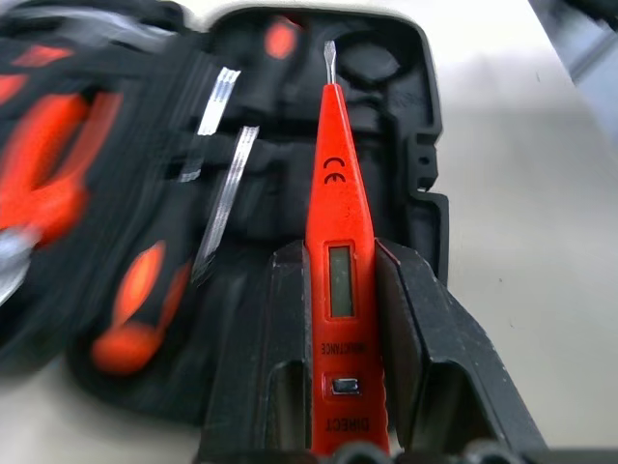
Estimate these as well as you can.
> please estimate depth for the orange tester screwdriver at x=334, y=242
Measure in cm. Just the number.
8.8
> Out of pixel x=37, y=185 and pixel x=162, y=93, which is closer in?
pixel x=37, y=185
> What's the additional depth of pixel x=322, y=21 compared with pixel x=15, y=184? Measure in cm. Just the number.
7.2
